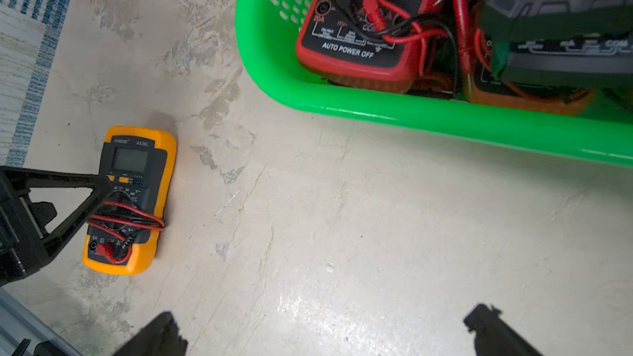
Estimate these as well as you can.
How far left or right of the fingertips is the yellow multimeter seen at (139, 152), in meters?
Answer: 0.199 left
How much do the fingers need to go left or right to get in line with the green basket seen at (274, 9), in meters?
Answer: 0.039 left
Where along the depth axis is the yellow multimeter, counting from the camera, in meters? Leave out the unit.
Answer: 0.322
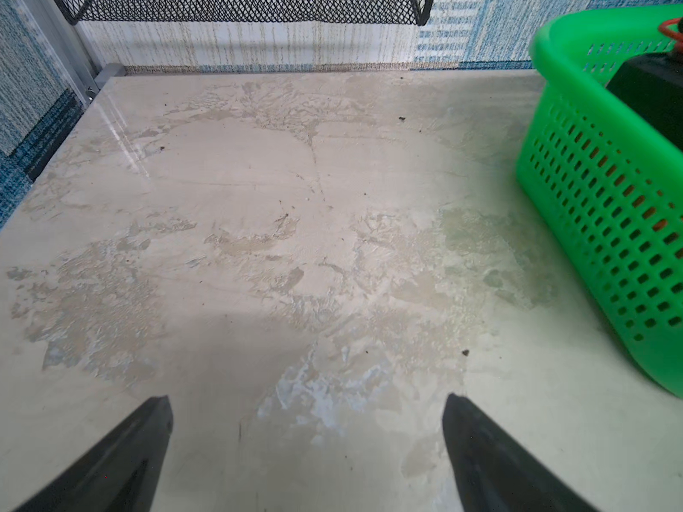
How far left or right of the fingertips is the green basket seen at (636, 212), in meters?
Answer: 0.171 right
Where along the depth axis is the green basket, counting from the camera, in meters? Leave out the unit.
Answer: 0.149
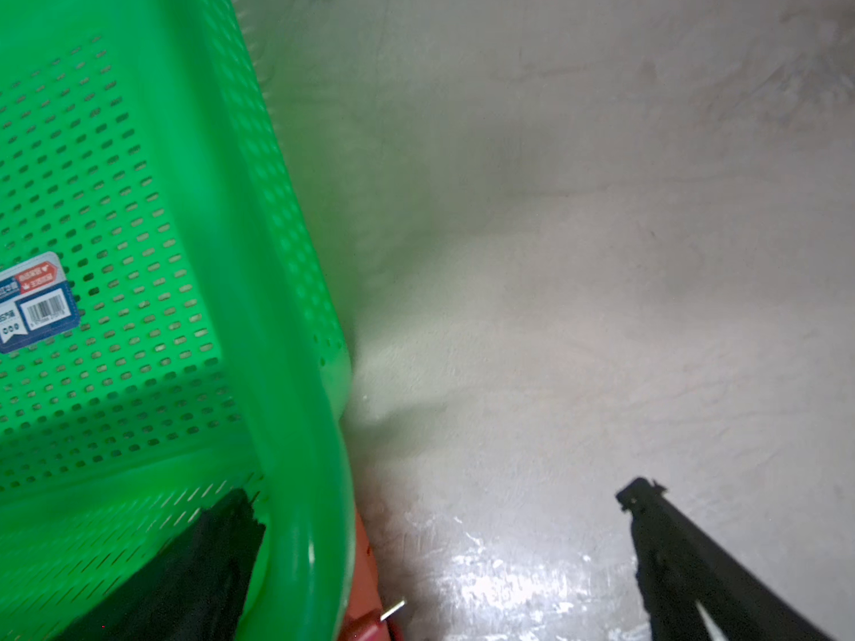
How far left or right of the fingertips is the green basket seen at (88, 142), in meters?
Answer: 0.169 left
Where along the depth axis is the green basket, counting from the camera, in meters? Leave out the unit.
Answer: 0.183
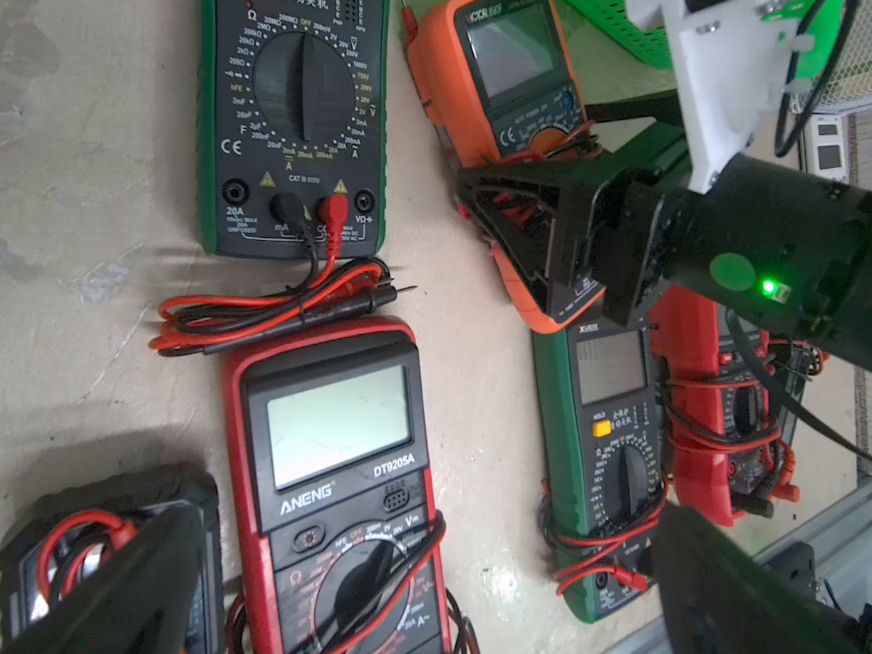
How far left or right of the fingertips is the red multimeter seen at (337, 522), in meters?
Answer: 0.039 left
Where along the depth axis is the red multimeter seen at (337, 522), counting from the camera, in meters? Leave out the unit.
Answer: 0.197
